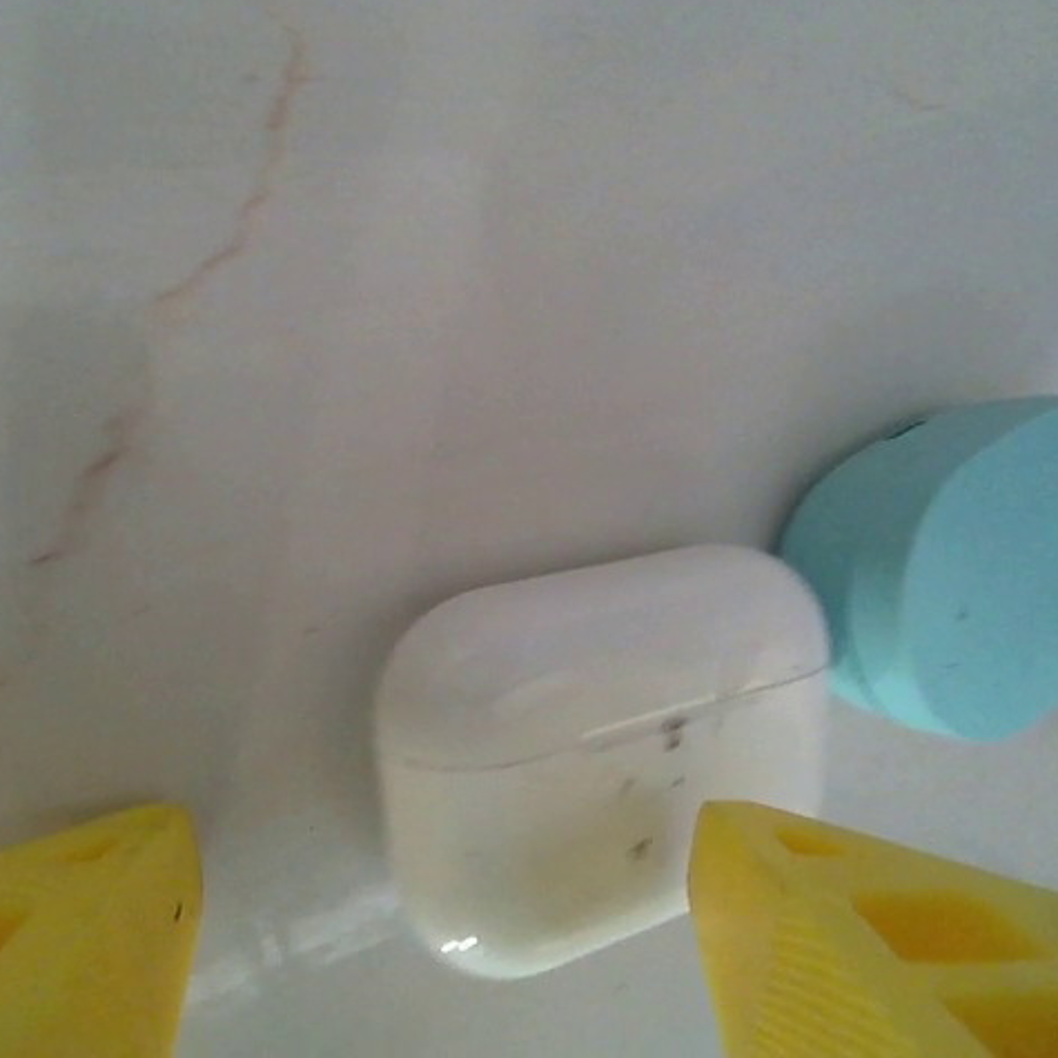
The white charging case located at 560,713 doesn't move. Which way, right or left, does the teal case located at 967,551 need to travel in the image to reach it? left
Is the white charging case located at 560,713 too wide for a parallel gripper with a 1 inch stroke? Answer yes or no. yes
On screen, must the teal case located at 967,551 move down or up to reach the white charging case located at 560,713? down
